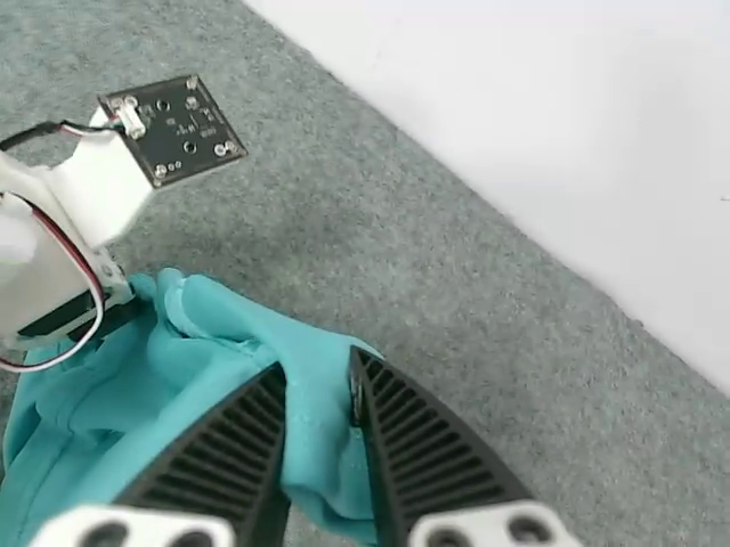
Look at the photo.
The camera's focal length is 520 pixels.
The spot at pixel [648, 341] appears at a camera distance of 438 millimeters.
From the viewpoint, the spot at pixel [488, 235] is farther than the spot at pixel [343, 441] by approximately 306 millimeters.
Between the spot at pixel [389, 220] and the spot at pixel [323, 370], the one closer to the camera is the spot at pixel [323, 370].
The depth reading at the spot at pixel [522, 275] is 419 millimeters.
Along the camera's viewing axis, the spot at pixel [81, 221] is 205 millimeters out.
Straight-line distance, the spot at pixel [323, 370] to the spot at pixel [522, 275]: 328 millimeters.
